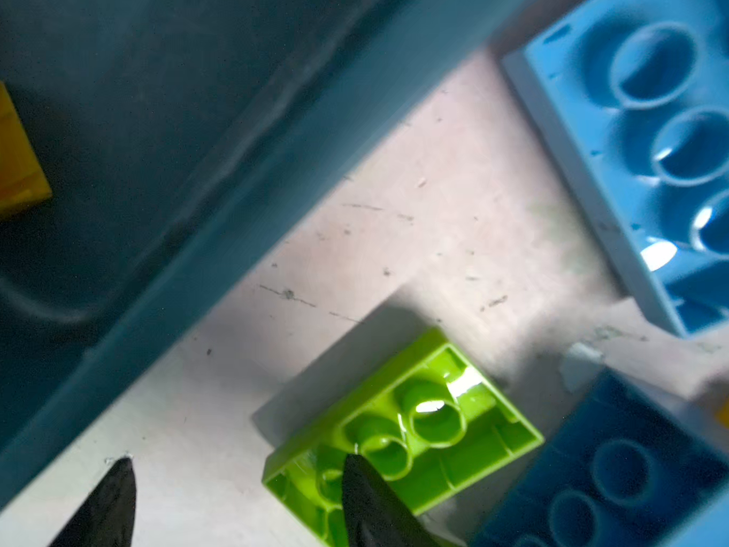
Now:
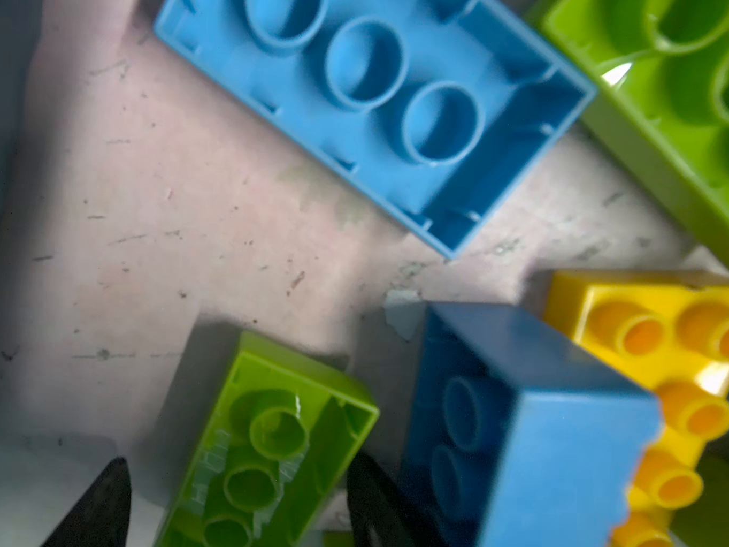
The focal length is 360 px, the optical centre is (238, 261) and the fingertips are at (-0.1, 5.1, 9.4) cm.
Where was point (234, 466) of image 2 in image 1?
[378, 433]
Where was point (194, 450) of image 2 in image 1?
[331, 408]
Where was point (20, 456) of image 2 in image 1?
[168, 350]
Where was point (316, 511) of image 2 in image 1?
[436, 501]
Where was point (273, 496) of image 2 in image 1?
[399, 472]
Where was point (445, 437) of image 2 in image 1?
[586, 486]
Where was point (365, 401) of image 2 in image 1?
[532, 426]
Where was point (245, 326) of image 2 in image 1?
[428, 321]
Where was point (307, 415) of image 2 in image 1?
[465, 416]
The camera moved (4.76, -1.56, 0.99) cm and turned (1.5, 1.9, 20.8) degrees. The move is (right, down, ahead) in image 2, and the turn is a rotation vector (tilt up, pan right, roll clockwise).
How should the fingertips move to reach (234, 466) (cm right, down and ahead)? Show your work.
In image 1: (378, 433)
Lens distortion: small
Corrected for the turn = (378, 433) rotated by (-1.5, -1.9, -20.8) degrees = (419, 383)
Disparity in x = 419 - 234 = 185 px
Pixels from centre = 419 - 238 = 181 px
Depth = (focal length * move right - pixels from centre * move ahead) / disparity = (360 * 4.76 - 181 * 0.99) / 185 = (1713.6 - 179.19) / 185 = 1534.41 / 185 = 8.3 cm
Right of the camera: about -0.1 cm
Down from the camera: about 4.4 cm
Offset = (right, down, depth) - fingertips = (-0.1, 4.4, 8.3) - (-0.1, 5.1, 9.4) = (0.0, -0.7, -1.1) cm
Between the fingers? maybe
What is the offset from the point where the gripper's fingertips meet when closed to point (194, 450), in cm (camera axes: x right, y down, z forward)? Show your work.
In image 1: (331, 408)
Lens distortion: small
Corrected for the turn = (331, 408) rotated by (-1.5, -1.9, -20.8) degrees = (367, 377)
Disparity in x = 367 - 194 = 173 px
Pixels from centre = 367 - 238 = 129 px
Depth = (focal length * move right - pixels from centre * move ahead) / disparity = (360 * 4.76 - 129 * 0.99) / 173 = (1713.6 - 127.71) / 173 = 1585.89 / 173 = 9.2 cm
Right of the camera: about -1.1 cm
Down from the camera: about 4.4 cm
Offset = (right, down, depth) - fingertips = (-1.1, 4.4, 9.2) - (-0.1, 5.1, 9.4) = (-1.0, -0.7, -0.2) cm
Between the fingers? yes
